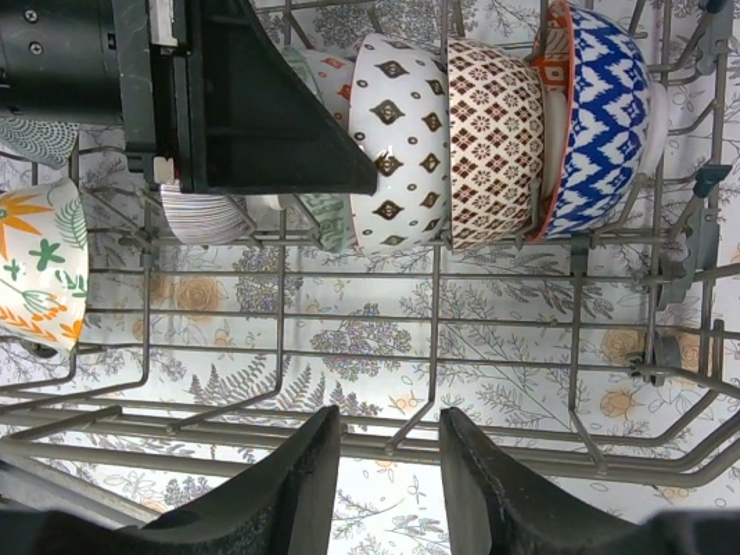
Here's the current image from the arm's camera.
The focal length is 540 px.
the floral bowl @ (x=24, y=245) ahead of fingertips along the approach axis = 16.9 centimeters.
fingertip distance (the brown patterned bowl @ (x=495, y=97)) = 17.2 centimeters.
the floral bowl @ (x=24, y=245) horizontal side vs hand = Left.
